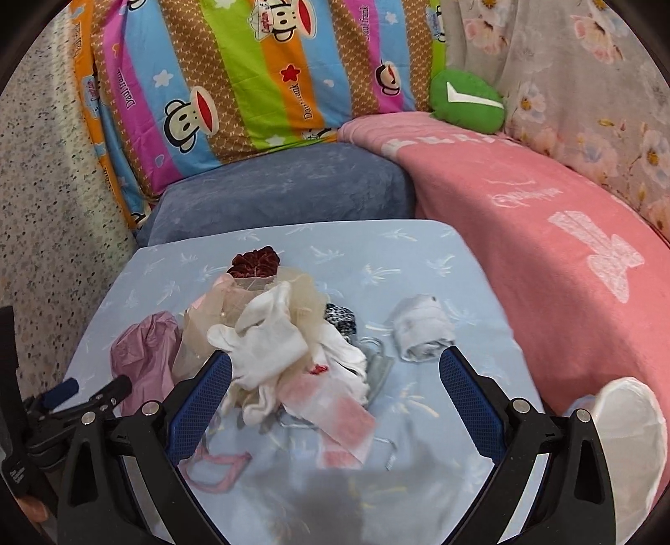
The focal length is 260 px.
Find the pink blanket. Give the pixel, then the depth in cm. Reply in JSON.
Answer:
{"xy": [545, 235], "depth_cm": 31.6}

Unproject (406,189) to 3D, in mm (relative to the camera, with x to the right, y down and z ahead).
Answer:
(195, -258, 674)

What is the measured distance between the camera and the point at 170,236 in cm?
50.2

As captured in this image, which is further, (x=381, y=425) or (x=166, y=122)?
(x=166, y=122)

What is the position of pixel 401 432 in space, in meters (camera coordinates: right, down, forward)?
(0.057, 0.132, 0.195)

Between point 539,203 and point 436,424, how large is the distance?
1.522ft

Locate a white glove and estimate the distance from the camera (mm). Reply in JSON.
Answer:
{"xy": [260, 344], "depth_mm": 197}

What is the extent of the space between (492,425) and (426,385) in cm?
17.5

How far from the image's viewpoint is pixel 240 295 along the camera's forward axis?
0.862 ft

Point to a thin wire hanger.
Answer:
[391,458]

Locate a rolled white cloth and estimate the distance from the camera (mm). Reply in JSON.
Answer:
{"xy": [423, 331], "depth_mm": 228}

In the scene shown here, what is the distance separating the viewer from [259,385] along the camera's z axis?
193 millimetres

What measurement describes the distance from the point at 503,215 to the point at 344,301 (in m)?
0.324

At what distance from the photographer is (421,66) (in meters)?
0.768

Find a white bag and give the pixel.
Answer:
(628, 440)

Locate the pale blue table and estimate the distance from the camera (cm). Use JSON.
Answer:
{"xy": [419, 252], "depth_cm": 37.0}

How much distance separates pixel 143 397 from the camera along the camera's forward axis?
8.04 inches

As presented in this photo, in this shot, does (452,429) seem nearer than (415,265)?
Yes

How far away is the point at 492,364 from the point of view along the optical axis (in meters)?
0.230

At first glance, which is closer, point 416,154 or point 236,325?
point 236,325

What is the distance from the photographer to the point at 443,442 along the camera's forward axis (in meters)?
0.181

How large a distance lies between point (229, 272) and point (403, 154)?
0.549 m

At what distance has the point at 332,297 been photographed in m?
0.317
